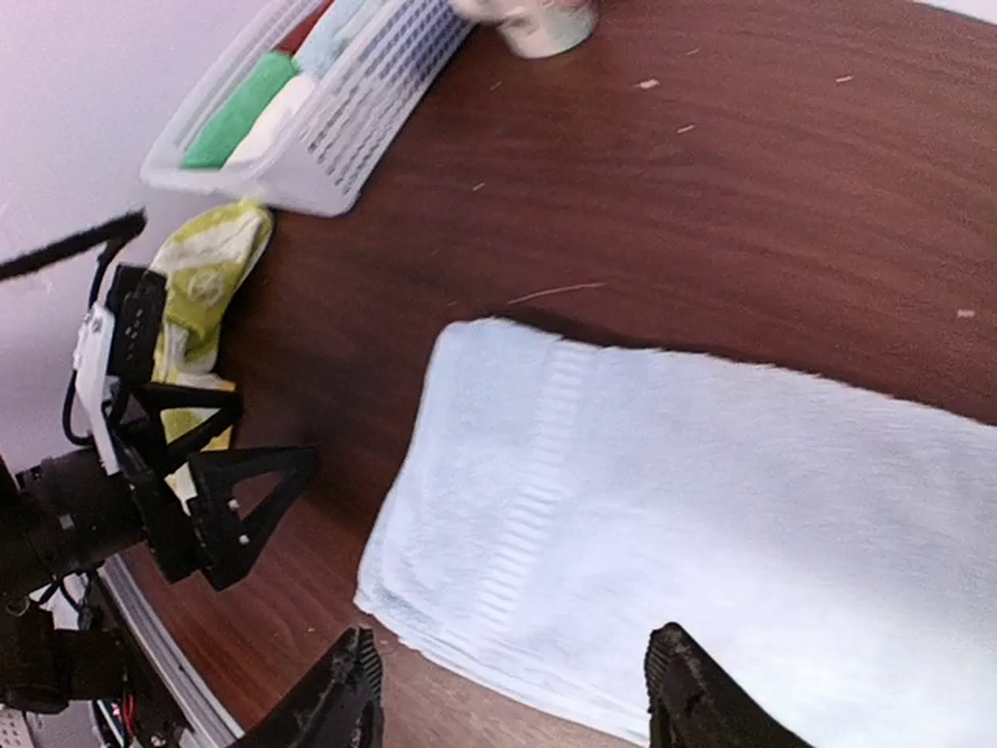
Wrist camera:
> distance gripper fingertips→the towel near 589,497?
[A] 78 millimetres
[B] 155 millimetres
[B] 155 millimetres
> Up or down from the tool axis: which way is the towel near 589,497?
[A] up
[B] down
[B] down
